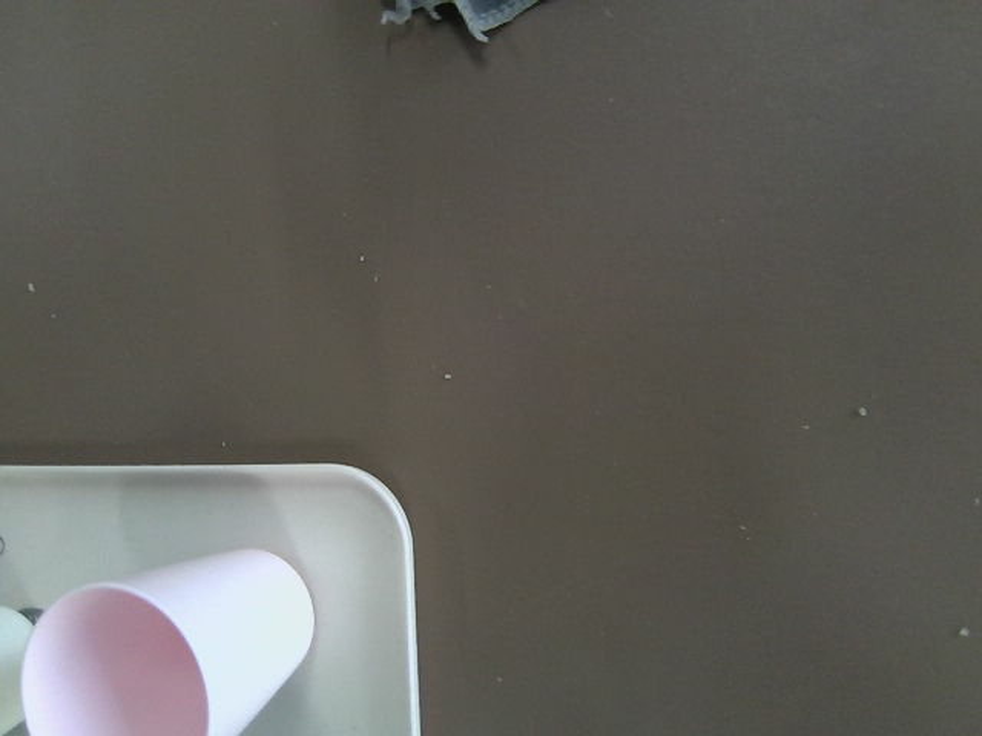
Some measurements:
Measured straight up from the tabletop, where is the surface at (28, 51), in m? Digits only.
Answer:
0.000
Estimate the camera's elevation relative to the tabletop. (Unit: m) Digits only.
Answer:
0.270
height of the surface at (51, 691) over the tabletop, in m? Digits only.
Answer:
0.082
